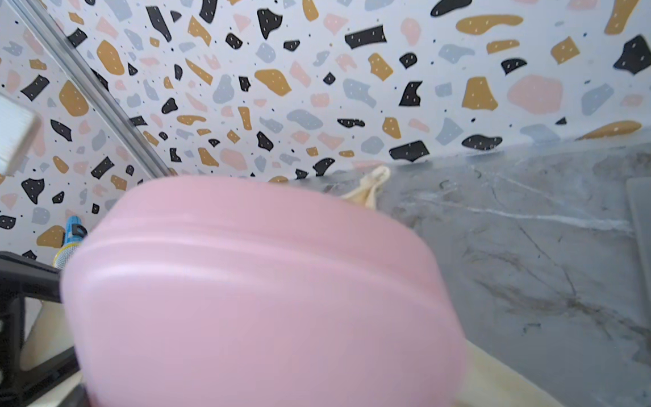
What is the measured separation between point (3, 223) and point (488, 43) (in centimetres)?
75.2

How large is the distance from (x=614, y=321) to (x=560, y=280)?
0.051m

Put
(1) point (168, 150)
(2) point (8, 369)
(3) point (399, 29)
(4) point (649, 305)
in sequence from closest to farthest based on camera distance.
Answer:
1. (2) point (8, 369)
2. (4) point (649, 305)
3. (3) point (399, 29)
4. (1) point (168, 150)

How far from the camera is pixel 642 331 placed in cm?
38.8

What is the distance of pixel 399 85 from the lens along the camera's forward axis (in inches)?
22.66

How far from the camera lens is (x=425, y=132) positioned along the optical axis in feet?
2.029

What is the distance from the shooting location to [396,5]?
0.501m

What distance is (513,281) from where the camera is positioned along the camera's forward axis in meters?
0.454

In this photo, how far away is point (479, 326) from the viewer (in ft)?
1.428

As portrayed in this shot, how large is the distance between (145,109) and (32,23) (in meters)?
0.239

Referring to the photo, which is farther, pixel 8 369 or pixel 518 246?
pixel 518 246

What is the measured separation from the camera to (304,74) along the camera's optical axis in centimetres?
58.9

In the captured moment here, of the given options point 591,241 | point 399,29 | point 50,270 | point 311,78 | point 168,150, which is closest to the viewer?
point 50,270

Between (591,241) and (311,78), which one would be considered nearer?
(591,241)

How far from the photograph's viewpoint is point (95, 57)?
0.640 metres

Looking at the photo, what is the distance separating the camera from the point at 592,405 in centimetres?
36.5

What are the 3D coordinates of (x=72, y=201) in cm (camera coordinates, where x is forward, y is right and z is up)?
(64.0, -47.6, 0.3)

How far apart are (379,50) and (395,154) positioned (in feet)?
0.564

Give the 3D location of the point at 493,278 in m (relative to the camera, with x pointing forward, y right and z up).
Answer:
(0.464, 0.174, -0.073)

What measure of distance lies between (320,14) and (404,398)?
526 mm

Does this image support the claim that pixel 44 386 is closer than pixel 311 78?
Yes

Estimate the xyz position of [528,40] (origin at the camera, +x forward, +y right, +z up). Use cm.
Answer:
(50.7, 23.3, 18.3)

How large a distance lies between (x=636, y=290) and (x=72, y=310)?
47.3cm
